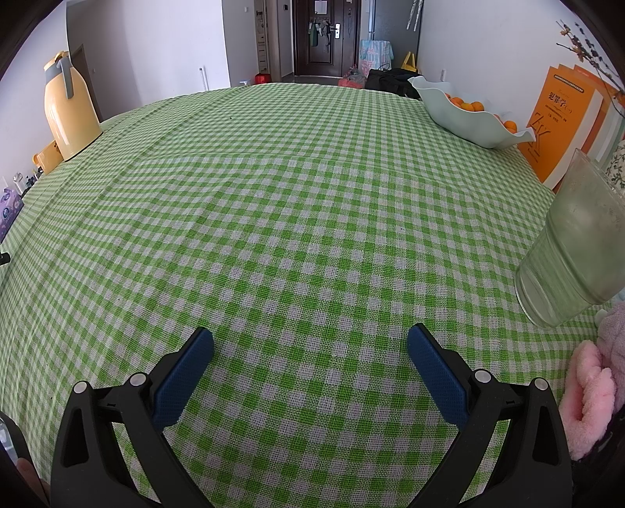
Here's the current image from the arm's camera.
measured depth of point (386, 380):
100 mm
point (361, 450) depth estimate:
80 mm
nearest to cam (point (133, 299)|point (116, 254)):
Point (133, 299)
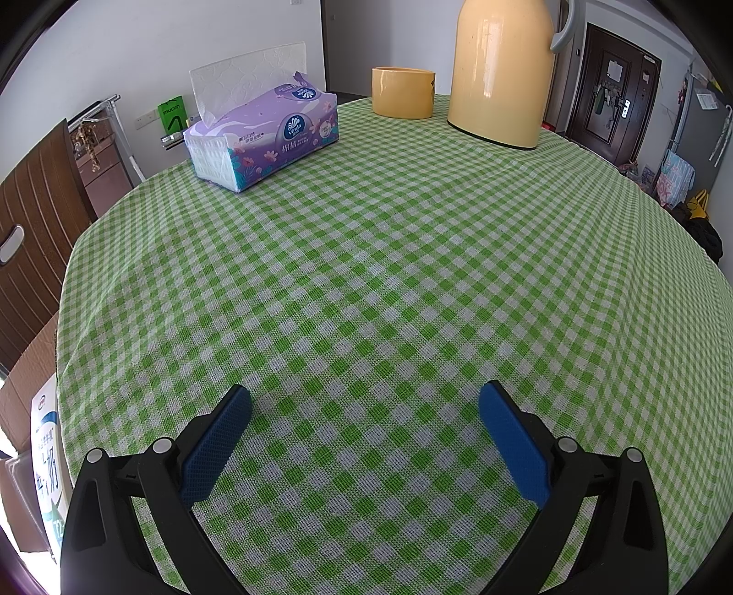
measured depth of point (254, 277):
156 mm
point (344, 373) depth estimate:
122 mm
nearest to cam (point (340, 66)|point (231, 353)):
Point (231, 353)
